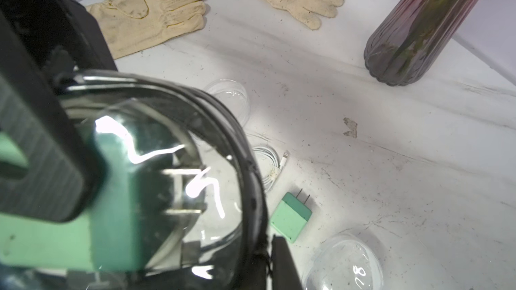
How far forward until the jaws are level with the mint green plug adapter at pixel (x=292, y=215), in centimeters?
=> 15
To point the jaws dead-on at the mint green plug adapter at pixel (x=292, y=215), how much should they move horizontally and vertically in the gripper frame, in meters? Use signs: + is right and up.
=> (0.03, -0.14)
